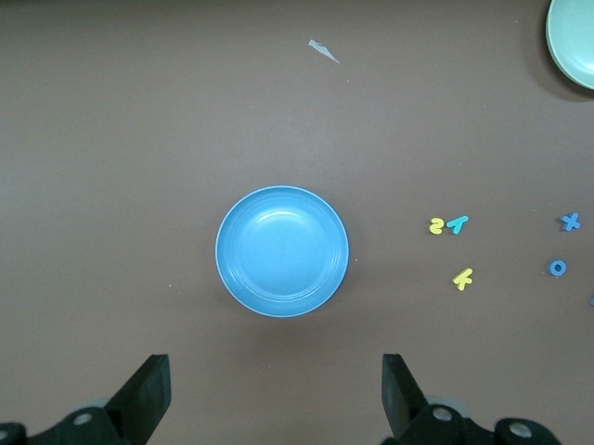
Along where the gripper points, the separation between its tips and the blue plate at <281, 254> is 388 mm.
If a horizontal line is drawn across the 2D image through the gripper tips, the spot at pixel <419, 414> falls below it.
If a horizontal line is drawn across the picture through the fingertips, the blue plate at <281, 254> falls above it.
